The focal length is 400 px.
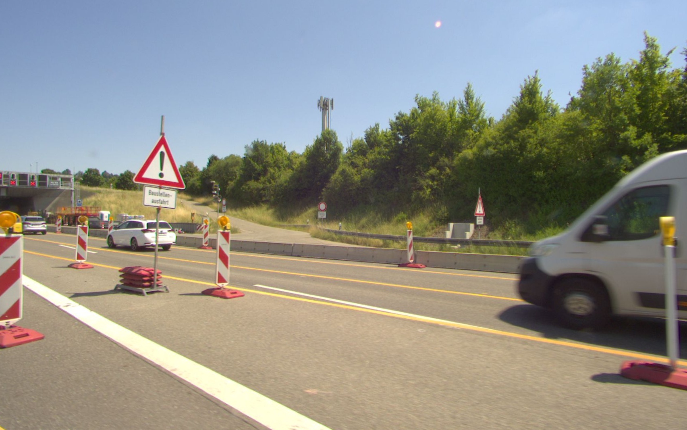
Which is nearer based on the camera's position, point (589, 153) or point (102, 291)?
point (102, 291)

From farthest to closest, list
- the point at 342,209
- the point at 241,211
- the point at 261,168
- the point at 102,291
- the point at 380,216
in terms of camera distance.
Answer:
1. the point at 261,168
2. the point at 241,211
3. the point at 342,209
4. the point at 380,216
5. the point at 102,291

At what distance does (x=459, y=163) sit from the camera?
2920 centimetres

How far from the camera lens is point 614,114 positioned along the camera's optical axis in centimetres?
2283

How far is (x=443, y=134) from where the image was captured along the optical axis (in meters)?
33.9

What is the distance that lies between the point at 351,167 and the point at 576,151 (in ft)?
78.6

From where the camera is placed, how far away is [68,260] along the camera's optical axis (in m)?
13.9

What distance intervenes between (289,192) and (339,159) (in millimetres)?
10851

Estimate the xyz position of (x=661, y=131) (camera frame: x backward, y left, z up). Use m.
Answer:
(-22.78, -18.09, 4.56)

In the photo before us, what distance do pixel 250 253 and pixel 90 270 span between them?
7.86 m

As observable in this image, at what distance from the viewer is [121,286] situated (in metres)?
8.14

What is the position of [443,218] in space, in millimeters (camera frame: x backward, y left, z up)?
(-27634, -6917, -232)

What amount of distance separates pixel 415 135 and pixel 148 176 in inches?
1128

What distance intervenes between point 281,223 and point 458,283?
133 ft

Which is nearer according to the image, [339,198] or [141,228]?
[141,228]

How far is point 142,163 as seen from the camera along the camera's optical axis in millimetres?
8113

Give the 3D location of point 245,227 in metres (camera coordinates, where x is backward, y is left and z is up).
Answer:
(-47.98, 11.85, -1.47)

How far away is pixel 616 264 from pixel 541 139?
883 inches

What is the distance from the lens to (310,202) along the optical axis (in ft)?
182

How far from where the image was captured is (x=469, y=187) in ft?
91.5

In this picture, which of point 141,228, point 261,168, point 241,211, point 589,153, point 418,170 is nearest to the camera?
point 141,228

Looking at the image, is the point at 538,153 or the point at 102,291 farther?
the point at 538,153

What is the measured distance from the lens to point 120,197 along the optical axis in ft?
258
